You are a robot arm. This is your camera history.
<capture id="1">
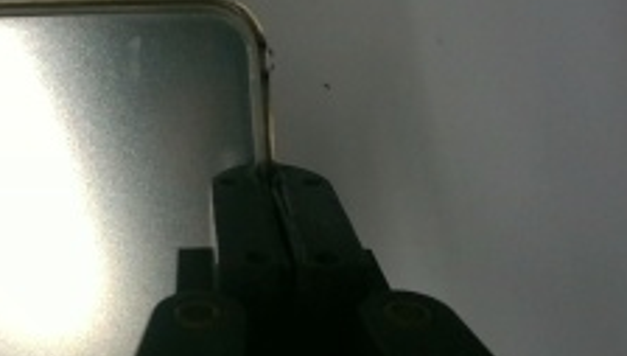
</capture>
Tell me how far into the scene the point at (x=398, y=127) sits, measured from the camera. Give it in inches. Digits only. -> 6.4
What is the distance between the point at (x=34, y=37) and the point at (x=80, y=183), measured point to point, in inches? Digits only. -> 1.1
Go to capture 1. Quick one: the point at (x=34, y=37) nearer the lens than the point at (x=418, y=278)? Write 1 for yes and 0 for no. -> 1
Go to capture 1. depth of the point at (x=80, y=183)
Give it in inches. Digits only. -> 4.4
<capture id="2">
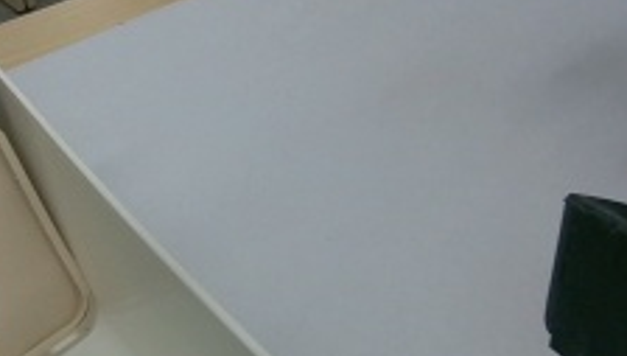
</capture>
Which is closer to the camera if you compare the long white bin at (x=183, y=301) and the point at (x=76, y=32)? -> long white bin at (x=183, y=301)
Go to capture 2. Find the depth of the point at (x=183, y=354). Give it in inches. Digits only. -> 7.9
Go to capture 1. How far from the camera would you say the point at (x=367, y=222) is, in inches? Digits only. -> 6.5
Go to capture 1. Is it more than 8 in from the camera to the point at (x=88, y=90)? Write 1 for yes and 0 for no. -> 0
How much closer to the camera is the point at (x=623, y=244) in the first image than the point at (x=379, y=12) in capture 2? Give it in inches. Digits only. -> 13.9
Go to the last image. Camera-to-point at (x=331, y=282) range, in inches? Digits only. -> 11.8
